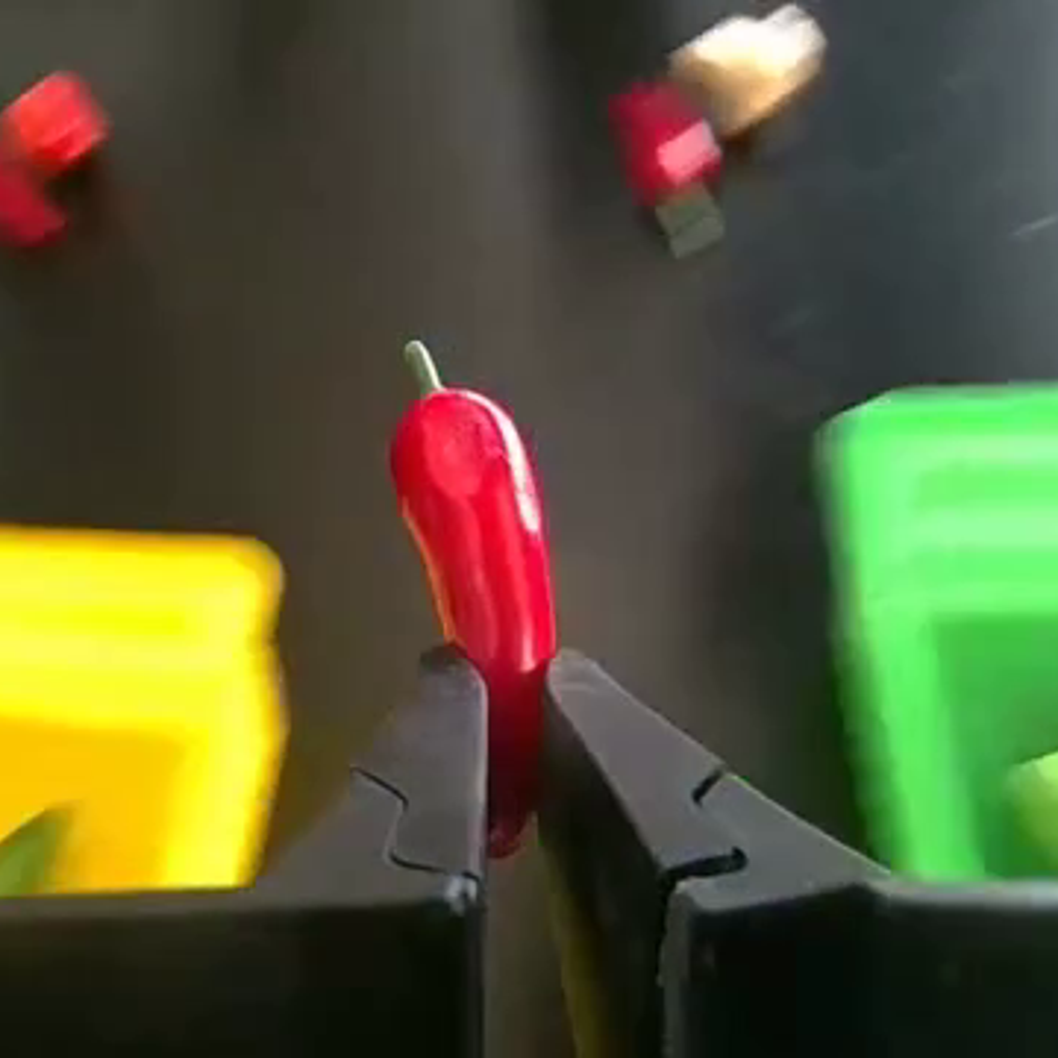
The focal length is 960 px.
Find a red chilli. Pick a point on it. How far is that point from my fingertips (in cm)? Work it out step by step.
Where the fingertips would meet: pixel (530, 694), depth ≈ 10.9 cm
Red chilli: pixel (474, 548), depth ≈ 10.2 cm
Ahead = object depth − fingertip depth = 10.2 − 10.9 = -0.7 cm
Right of the fingertips ≈ -0.7 cm
Down from the fingertips ≈ -1.7 cm
Straight-line distance = √(ahead² + right² + down²) = √((-0.7)² + (-0.7)² + (-1.7)²) = 2.0 cm
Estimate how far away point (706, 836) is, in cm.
6.5
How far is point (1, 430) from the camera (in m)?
0.275
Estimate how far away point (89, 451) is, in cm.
26.6
